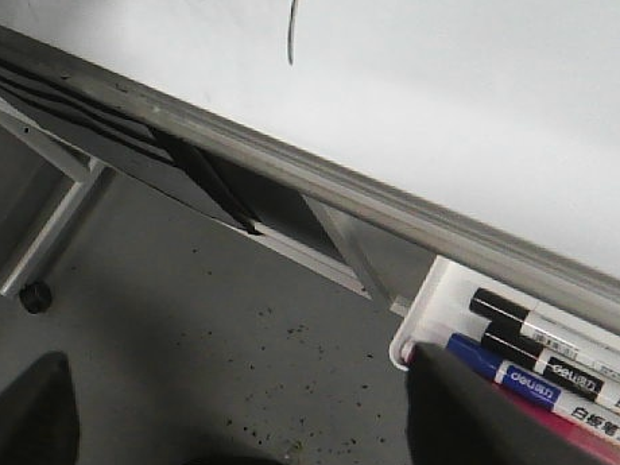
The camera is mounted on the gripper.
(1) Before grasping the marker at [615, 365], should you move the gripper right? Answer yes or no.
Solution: Yes.
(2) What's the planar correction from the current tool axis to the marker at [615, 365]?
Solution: 19.9 centimetres to the right / 12.4 centimetres down.
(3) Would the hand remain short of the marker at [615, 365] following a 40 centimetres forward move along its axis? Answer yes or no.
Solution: No.
